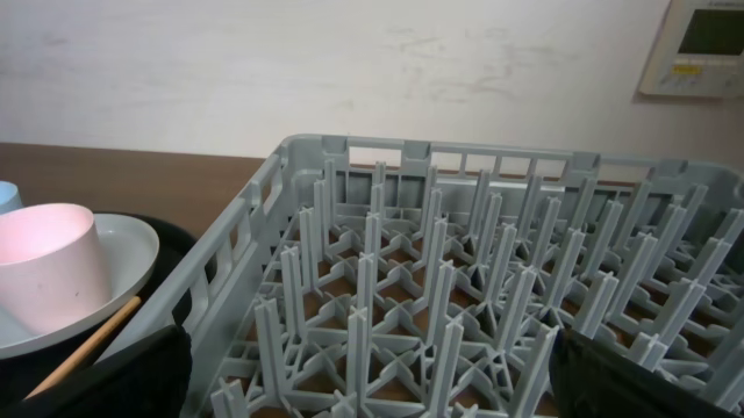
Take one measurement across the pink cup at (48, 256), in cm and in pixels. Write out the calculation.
Actual size ≈ 9.7 cm
Endpoints: (41, 206), (60, 327)
Size in pixels = √((60 − 41)² + (327 − 206)²) = 122 px
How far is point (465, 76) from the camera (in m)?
0.56
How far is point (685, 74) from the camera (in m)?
0.53
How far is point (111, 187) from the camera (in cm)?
53.3
